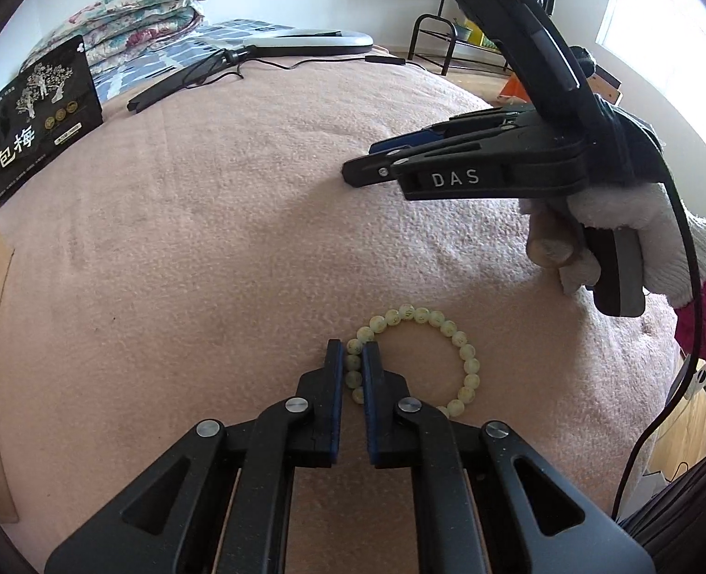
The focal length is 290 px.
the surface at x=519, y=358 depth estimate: 0.127 m
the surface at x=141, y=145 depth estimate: 0.188 m
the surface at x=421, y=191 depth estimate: 0.107 m
